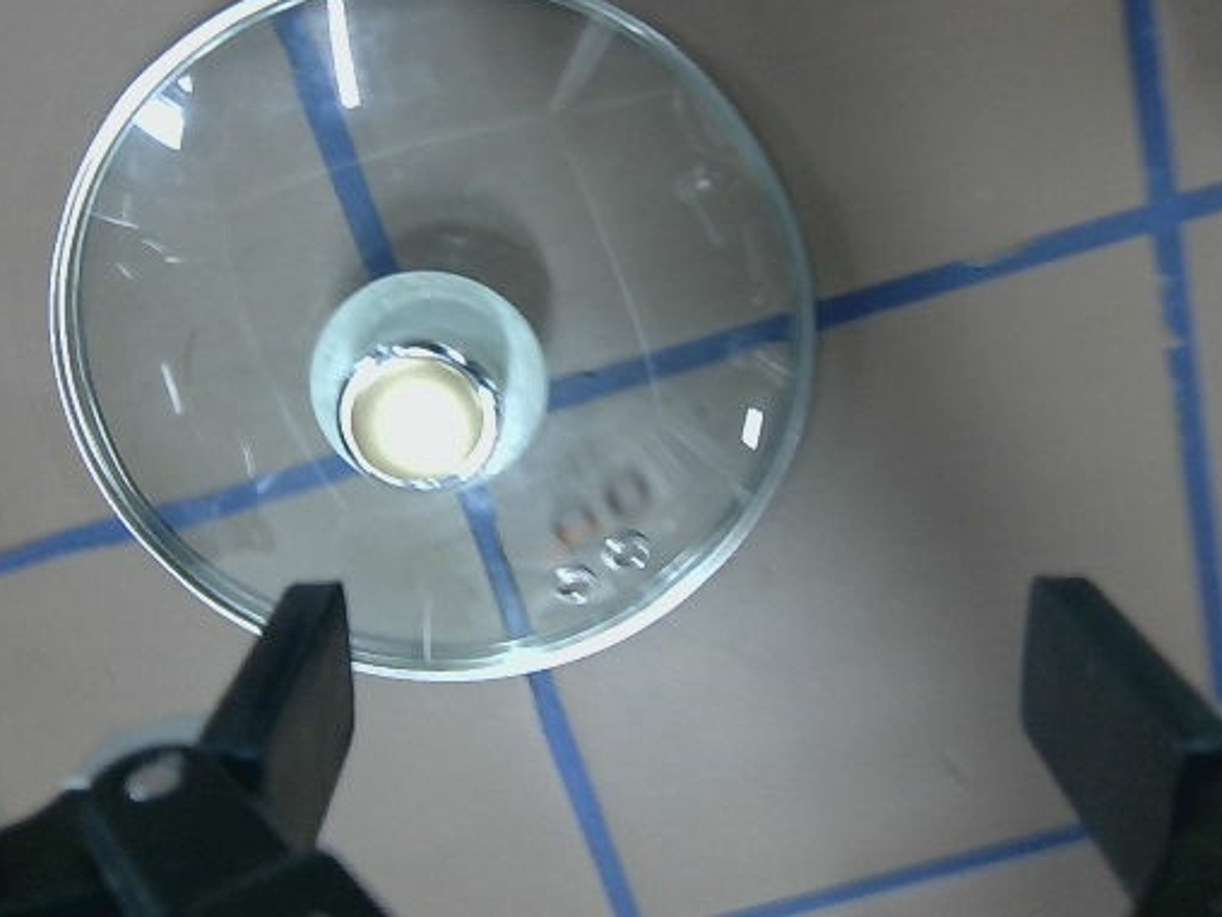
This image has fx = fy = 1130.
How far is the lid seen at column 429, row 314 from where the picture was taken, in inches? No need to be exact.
12
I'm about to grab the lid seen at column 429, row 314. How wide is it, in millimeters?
235
